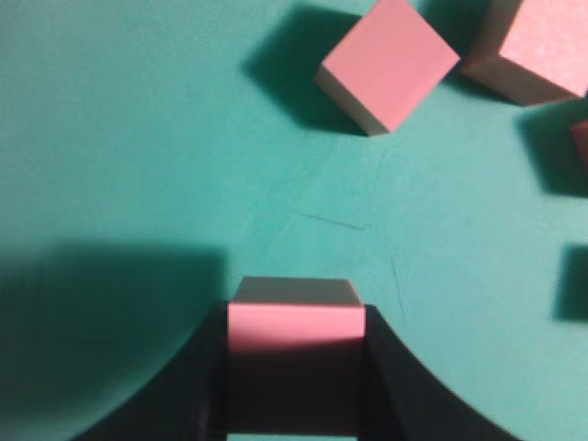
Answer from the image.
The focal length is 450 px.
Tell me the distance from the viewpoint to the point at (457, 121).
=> 6.7 inches or so.
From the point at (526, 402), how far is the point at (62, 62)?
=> That's roughly 8.5 inches.
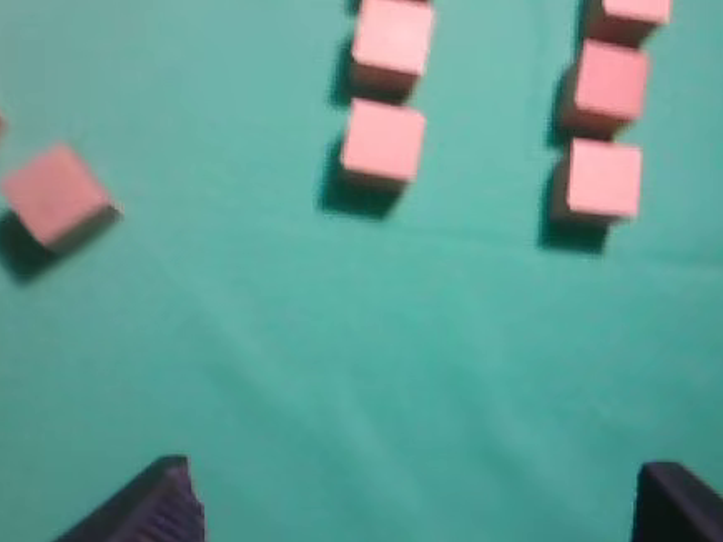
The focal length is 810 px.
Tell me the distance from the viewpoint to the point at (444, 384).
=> 13.8 inches or so.
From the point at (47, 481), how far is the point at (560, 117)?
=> That's roughly 10.4 inches.
